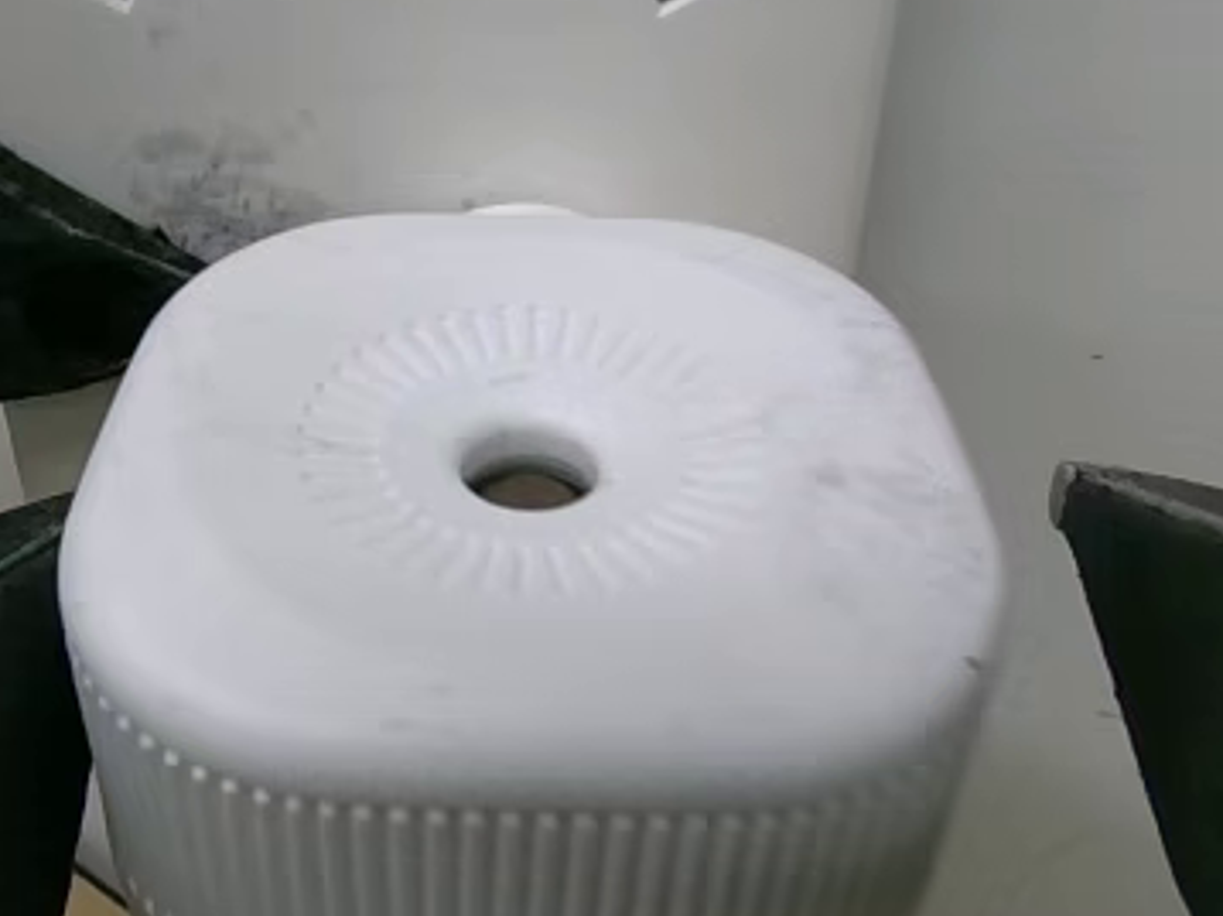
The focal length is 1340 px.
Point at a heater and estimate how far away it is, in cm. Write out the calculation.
Location: (534, 586)
Opposite edges: (80, 705), (985, 705)
Size in pixels = 985 - 80 = 905 px
Real size ≈ 4.8 cm
Depth = focal length · real size / size in pixels = 1340 · 4.8 / 905 = 7.1 cm
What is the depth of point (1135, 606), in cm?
9.3
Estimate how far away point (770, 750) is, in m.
0.07
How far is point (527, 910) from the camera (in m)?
0.07
